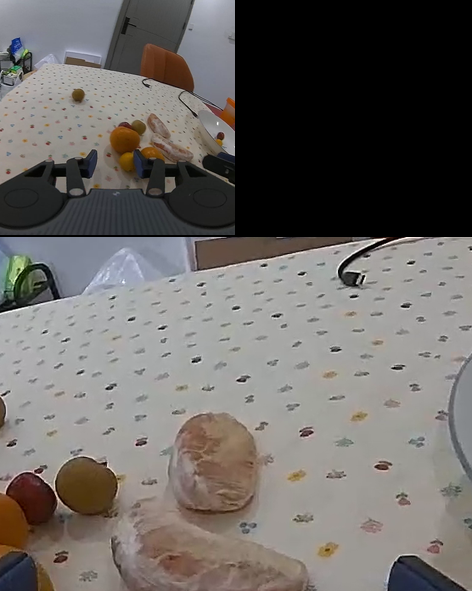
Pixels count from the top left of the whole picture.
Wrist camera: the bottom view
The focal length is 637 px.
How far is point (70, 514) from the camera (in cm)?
29.2
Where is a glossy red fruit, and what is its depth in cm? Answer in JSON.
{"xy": [32, 497], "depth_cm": 28.2}
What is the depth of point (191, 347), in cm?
42.7
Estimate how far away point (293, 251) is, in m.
1.693
